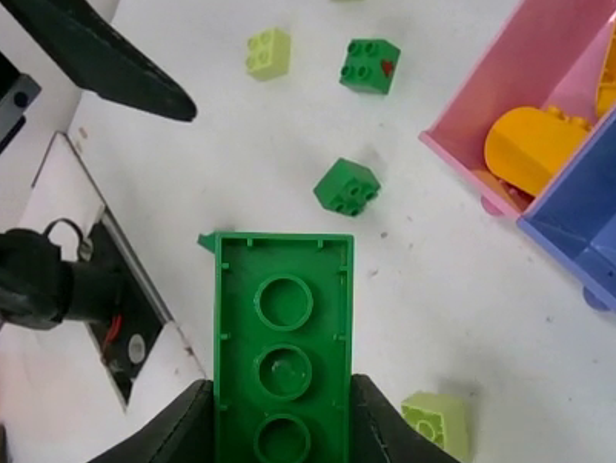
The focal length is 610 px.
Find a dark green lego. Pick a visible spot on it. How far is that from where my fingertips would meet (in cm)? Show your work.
Where the fingertips would meet: at (284, 390), depth ≈ 14.9 cm
Dark green lego: at (372, 57), depth ≈ 41.1 cm
Ahead = object depth - fingertip depth = 41.1 - 14.9 = 26.2 cm
Right of the fingertips ≈ 5.1 cm
Down from the fingertips ≈ -19.2 cm
Distance = √(ahead² + right² + down²) = √(26.2² + 5.1² + (-19.2)²) = 32.9 cm
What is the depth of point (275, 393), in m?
0.14
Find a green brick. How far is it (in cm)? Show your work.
Position in the image: (283, 300)
Opposite edges: (215, 372), (349, 373)
Span in pixels = √((349 - 215)² + (373 - 372)²) = 134 px
Real span ≈ 3.0 cm
Depth = focal length × real span / span in pixels = 610 × 3.0 / 134 = 13.7 cm
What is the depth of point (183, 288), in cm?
58.3
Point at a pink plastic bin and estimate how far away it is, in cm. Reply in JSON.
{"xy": [546, 54], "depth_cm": 31.1}
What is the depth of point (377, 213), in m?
0.42
